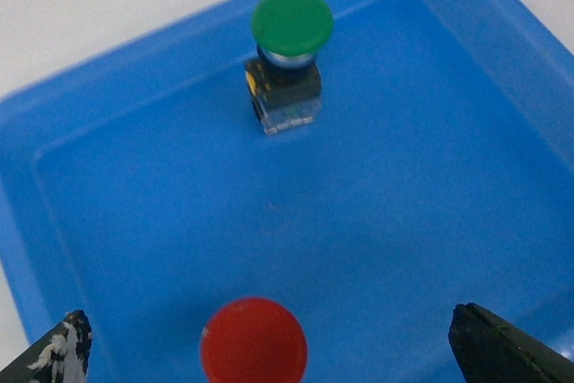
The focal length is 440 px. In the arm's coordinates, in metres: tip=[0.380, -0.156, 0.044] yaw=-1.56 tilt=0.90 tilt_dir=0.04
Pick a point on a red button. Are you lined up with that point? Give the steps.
Red button: at (254, 353)
Spot straight below the gripper: (268, 347)
Offset right in the picture ≈ -0.005 m
Offset up in the picture ≈ -0.002 m
Picture right, in the arm's axes = (cos(yaw), sin(yaw)) = (cos(-1.56), sin(-1.56)) = (0.011, -1.000)
Picture up, in the arm's axes = (-sin(yaw), cos(yaw)) = (1.000, 0.011)
Move = offset right × picture right + offset up × picture up = -0.005 × (0.011, -1.000) + (-0.002) × (1.000, 0.011) = (-0.002, 0.005) m
New position = tip + move = (0.380, -0.156) + (-0.002, 0.005) = (0.378, -0.151) m
Distance to move = √((-0.002)² + 0.005²) = 0.005 m
Lined up (within 0.02 m)? 0.005 < 0.02, so yes
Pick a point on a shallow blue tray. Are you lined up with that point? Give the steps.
Shallow blue tray: at (150, 204)
Spot straight below the gripper: (268, 347)
Offset right in the picture ≈ -0.064 m
Offset up in the picture ≈ 0.091 m
Picture right, in the arm's axes = (cos(yaw), sin(yaw)) = (cos(-1.56), sin(-1.56)) = (0.011, -1.000)
Picture up, in the arm's axes = (-sin(yaw), cos(yaw)) = (1.000, 0.011)
Move = offset right × picture right + offset up × picture up = -0.064 × (0.011, -1.000) + 0.091 × (1.000, 0.011) = (0.090, 0.065) m
New position = tip + move = (0.380, -0.156) + (0.090, 0.065) = (0.470, -0.091) m
Distance to move = √(0.090² + 0.065²) = 0.111 m
Lined up (within 0.02 m)? 0.111 ≥ 0.02, so no
